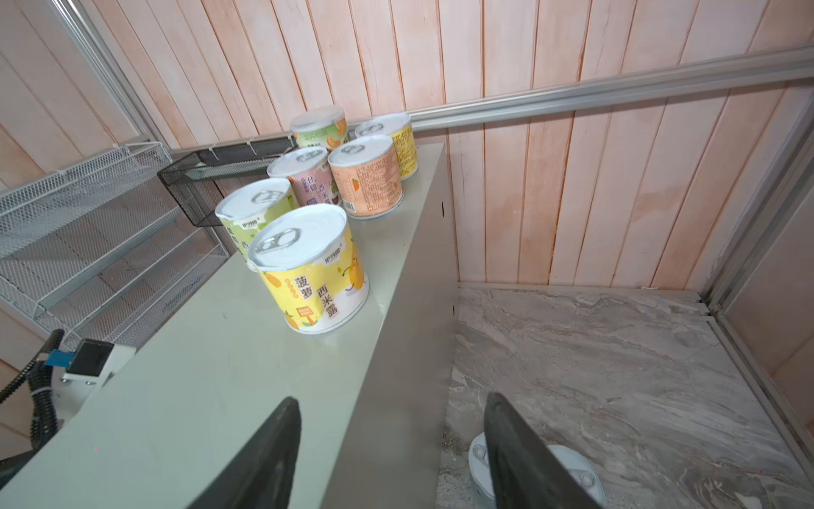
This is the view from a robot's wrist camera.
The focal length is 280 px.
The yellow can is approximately 6.6 cm in width.
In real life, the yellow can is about 9.4 cm long.
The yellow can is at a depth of 18.6 cm.
